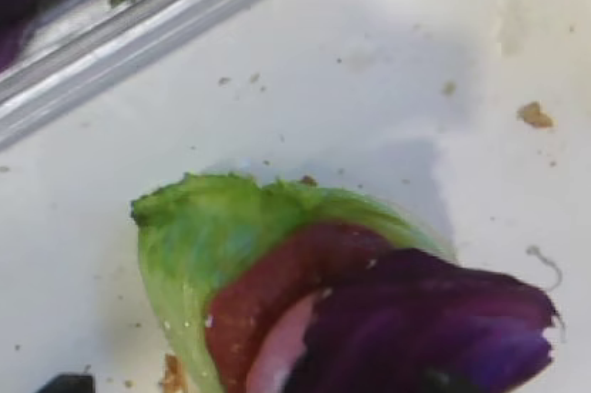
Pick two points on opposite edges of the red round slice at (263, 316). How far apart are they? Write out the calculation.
True span ~ 5.2 cm
Opposite edges: (218, 368), (346, 223)
Span in the image = sqrt((346 - 218)**2 + (368 - 223)**2) = 193 px
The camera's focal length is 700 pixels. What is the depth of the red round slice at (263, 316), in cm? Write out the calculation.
Depth = focal length * true span / span in the image = 700 * 5.2 / 193 = 18.9 cm
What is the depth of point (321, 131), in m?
0.20
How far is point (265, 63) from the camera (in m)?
0.20
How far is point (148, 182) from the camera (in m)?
0.20
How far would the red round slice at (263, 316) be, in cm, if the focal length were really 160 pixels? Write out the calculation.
Depth = focal length * true span / span in the image = 160 * 5.2 / 193 = 4.3 cm
